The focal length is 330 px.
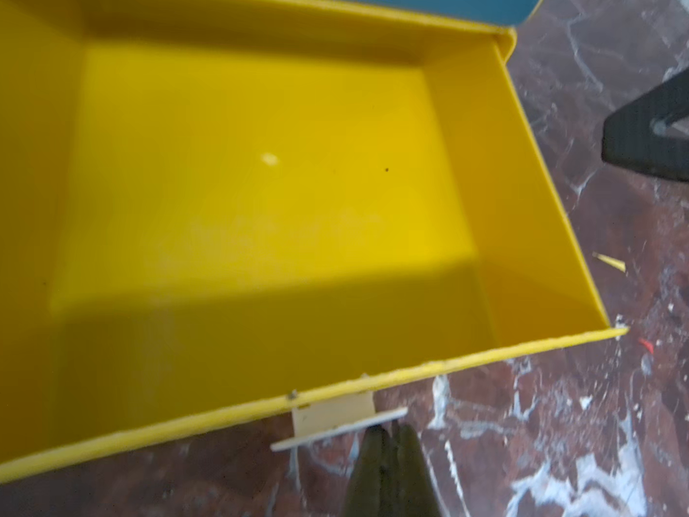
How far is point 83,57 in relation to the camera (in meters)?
0.16

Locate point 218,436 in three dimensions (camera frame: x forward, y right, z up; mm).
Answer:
(126, -44, -60)

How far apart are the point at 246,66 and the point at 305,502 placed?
186 mm

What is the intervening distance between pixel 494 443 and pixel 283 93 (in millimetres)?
188

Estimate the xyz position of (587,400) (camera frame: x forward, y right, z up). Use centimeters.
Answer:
(15.1, 12.4, -6.8)

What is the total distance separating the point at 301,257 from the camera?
151 mm

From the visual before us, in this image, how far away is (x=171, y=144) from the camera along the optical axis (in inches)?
6.22

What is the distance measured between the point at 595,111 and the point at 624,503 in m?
0.26

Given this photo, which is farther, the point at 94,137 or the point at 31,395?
the point at 94,137

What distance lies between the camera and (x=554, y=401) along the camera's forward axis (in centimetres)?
14.9

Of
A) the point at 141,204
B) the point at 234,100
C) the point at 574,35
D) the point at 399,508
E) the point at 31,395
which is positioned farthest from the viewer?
the point at 574,35

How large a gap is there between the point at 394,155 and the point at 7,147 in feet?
0.47

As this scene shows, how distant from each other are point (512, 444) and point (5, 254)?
194 millimetres

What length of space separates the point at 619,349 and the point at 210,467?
0.675 ft

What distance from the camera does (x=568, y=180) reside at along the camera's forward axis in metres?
0.21

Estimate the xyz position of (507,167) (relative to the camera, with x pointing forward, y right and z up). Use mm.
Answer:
(138, 74, 38)

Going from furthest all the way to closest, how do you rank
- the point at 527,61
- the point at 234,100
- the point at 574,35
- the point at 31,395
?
the point at 574,35 → the point at 527,61 → the point at 234,100 → the point at 31,395

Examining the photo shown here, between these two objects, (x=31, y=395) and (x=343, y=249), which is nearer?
(x=31, y=395)

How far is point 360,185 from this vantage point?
0.550 ft

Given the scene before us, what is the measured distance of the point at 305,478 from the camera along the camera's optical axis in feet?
0.41

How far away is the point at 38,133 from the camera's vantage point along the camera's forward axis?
0.13m

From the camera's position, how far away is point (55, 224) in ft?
0.45

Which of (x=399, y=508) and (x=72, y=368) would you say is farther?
(x=72, y=368)
